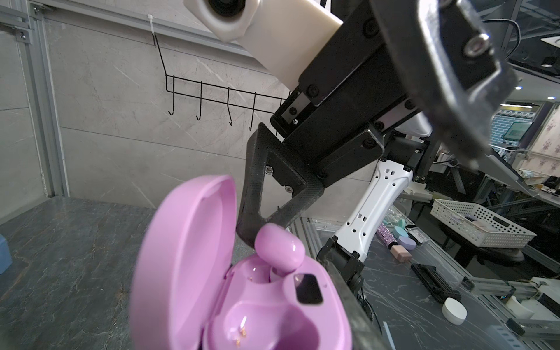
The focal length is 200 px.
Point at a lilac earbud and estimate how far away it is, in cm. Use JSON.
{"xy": [280, 253], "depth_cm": 7.6}
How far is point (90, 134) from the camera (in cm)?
57.7
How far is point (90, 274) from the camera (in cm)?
39.0
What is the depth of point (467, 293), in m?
0.562
